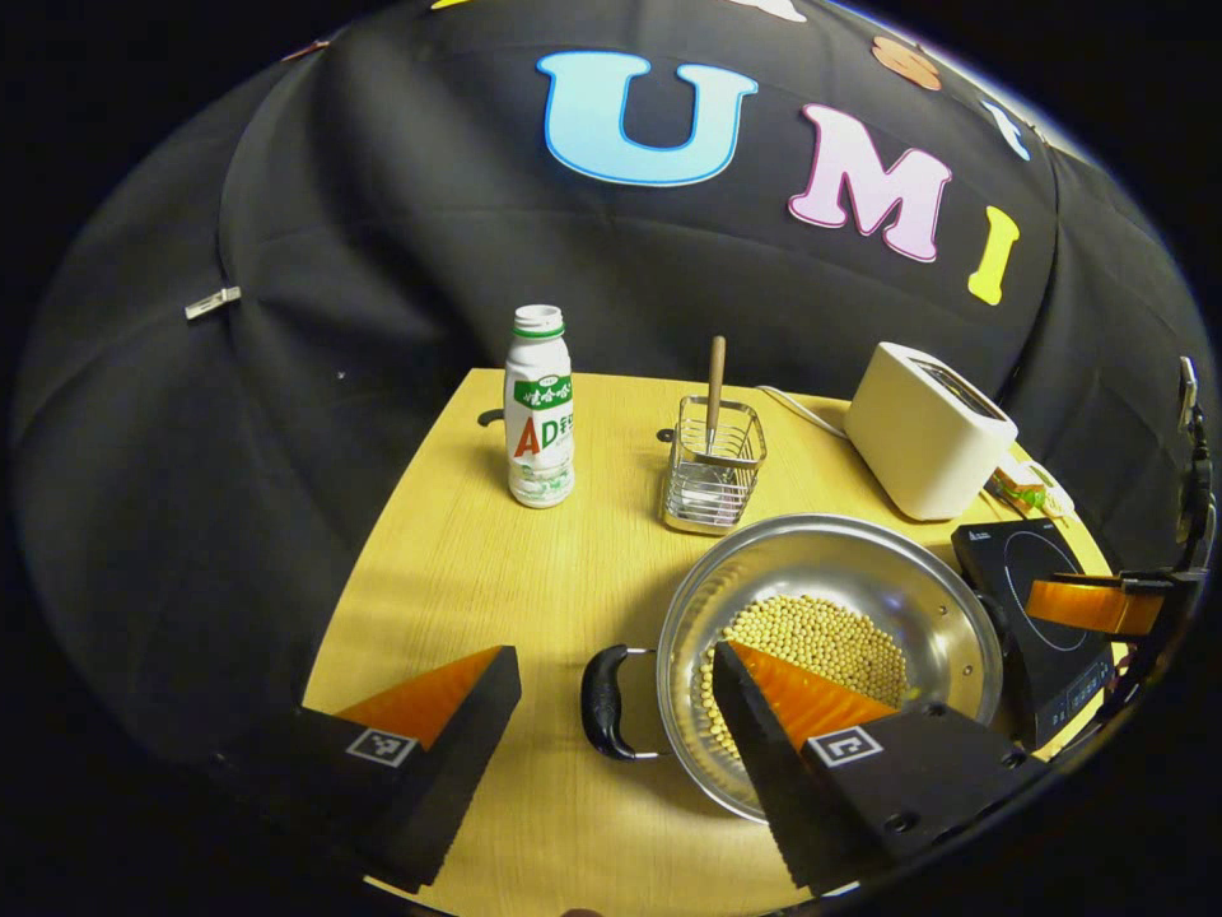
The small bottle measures 0.054 m across.
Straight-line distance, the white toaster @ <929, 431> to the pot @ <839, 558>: 0.227 m.
